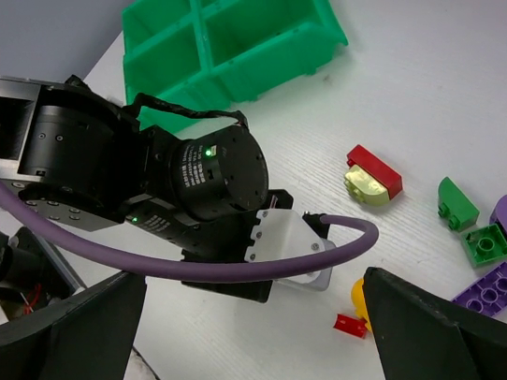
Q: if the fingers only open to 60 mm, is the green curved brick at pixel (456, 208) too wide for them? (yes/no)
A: No.
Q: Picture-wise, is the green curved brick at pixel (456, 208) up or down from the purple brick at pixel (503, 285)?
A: Up.
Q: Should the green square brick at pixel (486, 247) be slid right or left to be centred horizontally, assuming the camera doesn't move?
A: Left.
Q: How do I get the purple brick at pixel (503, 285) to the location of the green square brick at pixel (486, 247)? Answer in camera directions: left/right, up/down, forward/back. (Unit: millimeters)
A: Left: 2 mm, then up: 33 mm, then forward: 20 mm.
